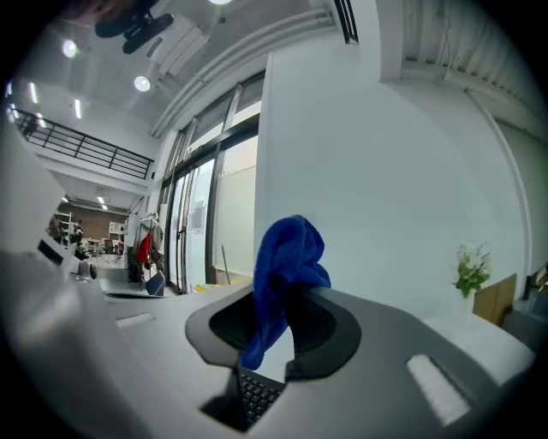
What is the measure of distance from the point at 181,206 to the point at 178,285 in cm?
151.3

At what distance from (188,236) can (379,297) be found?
2.465 m

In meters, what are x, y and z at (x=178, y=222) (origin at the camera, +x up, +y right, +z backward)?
(-0.113, -1.824, -2.096)

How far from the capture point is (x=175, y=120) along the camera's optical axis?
3.090 m

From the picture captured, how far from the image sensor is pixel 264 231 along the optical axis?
860 mm

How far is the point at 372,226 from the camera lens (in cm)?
58.1

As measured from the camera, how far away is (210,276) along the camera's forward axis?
1.488m

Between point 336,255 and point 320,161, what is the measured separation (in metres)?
0.572

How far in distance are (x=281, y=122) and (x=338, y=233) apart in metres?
0.985

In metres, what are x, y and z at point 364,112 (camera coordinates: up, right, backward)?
(0.717, 0.611, -0.647)

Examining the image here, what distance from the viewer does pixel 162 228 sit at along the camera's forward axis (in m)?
2.636

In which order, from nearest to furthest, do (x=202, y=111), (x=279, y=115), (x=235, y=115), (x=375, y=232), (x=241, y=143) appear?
(x=375, y=232)
(x=279, y=115)
(x=241, y=143)
(x=235, y=115)
(x=202, y=111)

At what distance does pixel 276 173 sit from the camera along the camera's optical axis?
89.3 cm

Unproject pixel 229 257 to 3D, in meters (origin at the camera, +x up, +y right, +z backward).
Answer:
(-0.493, -0.560, -1.460)

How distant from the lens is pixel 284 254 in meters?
0.084

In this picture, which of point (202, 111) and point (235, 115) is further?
point (202, 111)

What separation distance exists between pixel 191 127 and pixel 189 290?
403.7cm

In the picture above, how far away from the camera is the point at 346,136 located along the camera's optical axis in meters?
0.697

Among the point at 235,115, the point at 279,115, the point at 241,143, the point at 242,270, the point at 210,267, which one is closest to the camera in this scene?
the point at 279,115

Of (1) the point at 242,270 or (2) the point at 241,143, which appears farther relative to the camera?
(2) the point at 241,143

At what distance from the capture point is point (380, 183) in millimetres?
582

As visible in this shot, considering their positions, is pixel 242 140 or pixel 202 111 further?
pixel 202 111

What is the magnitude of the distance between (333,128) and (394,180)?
0.517 metres
